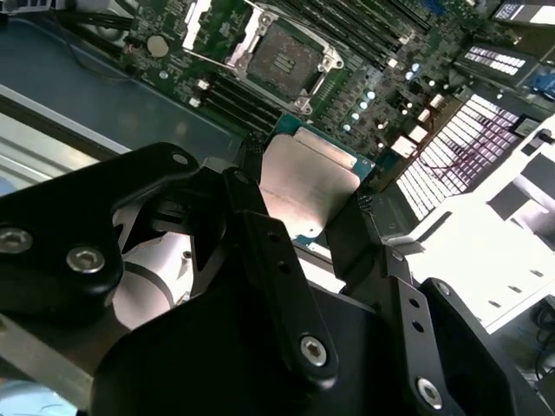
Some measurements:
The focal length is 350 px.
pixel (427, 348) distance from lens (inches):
3.1
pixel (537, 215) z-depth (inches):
17.8
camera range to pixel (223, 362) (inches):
2.4
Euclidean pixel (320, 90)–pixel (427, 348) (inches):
12.4
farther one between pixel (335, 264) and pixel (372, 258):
pixel (335, 264)
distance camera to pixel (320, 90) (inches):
14.0
